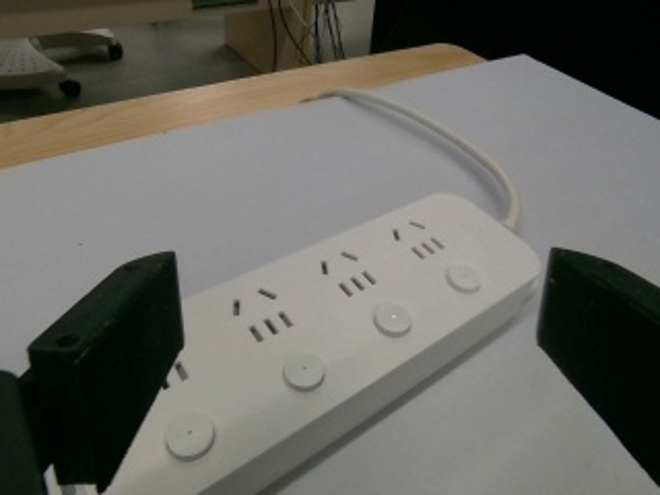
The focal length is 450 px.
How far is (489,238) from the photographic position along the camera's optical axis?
0.715 feet

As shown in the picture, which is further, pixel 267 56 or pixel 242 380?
pixel 267 56

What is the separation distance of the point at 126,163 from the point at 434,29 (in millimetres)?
1101

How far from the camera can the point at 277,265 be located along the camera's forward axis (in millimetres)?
190

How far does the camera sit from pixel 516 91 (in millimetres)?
418

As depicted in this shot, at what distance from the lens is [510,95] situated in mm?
409

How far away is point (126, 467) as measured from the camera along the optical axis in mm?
126

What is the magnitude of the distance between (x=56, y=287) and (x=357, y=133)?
0.223 meters

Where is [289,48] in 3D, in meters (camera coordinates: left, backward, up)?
(0.137, -1.496, 0.668)

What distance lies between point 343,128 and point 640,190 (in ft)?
0.700

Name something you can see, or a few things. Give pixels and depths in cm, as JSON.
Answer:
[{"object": "power strip", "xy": [339, 333], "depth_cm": 16.9}]

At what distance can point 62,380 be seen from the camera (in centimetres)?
6.1

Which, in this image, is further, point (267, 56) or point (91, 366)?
point (267, 56)

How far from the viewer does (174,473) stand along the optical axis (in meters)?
0.128

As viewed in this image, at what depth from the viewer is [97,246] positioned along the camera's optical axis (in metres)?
0.227

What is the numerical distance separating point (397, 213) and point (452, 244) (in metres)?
0.031

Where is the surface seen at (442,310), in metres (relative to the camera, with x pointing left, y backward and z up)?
(-0.045, -0.184, -0.026)

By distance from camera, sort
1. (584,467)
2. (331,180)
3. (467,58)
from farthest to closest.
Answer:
(467,58) → (331,180) → (584,467)
